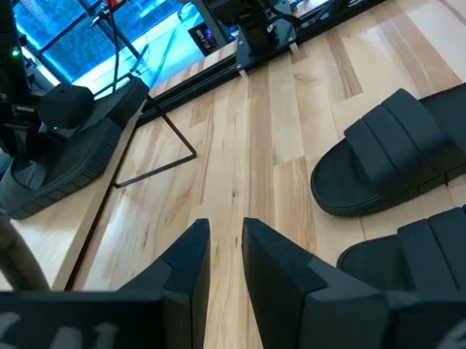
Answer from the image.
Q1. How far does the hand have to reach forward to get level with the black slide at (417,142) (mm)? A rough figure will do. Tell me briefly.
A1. About 157mm, forward only.

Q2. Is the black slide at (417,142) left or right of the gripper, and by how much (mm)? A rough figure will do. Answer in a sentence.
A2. My estimate is 171mm right.

